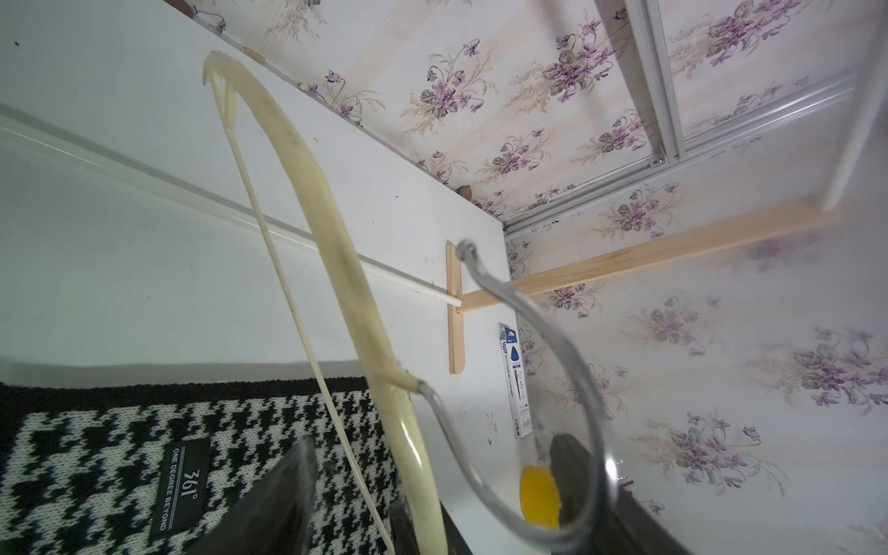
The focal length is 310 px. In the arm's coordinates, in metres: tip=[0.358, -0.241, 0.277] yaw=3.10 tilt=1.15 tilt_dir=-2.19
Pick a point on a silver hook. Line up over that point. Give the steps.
Silver hook: at (575, 534)
Going straight down, the gripper lands at: (389, 446)
Offset right in the picture ~ 0.014 m
Offset up in the picture ~ -0.016 m
Picture right, in the arm's axes = (cos(yaw), sin(yaw)) = (cos(3.10), sin(3.10)) = (-0.999, 0.042)
Picture up, in the arm's axes = (-sin(yaw), cos(yaw)) = (-0.042, -0.999)
Move = offset right * picture right + offset up * picture up = 0.014 * (-0.999, 0.042) + (-0.016) * (-0.042, -0.999) = (-0.013, 0.017) m
New position = tip + move = (0.358, -0.241) + (-0.013, 0.017) = (0.345, -0.224) m
Distance to move = sqrt((-0.013)**2 + 0.017**2) = 0.021 m
Lined up to begin with (within 0.02 m)? 0.021 >= 0.02, so no
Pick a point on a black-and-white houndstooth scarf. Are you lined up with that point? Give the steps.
Black-and-white houndstooth scarf: at (84, 442)
Going straight down, the gripper lands at: (389, 446)
Offset right in the picture ~ -0.056 m
Offset up in the picture ~ -0.004 m
Picture right, in the arm's axes = (cos(yaw), sin(yaw)) = (cos(3.10), sin(3.10)) = (-0.999, 0.042)
Picture up, in the arm's axes = (-sin(yaw), cos(yaw)) = (-0.042, -0.999)
Move = offset right * picture right + offset up * picture up = -0.056 * (-0.999, 0.042) + (-0.004) * (-0.042, -0.999) = (0.056, 0.002) m
New position = tip + move = (0.358, -0.241) + (0.056, 0.002) = (0.414, -0.239) m
Distance to move = sqrt(0.056**2 + 0.002**2) = 0.056 m
Lined up (within 0.02 m)? 0.056 >= 0.02, so no
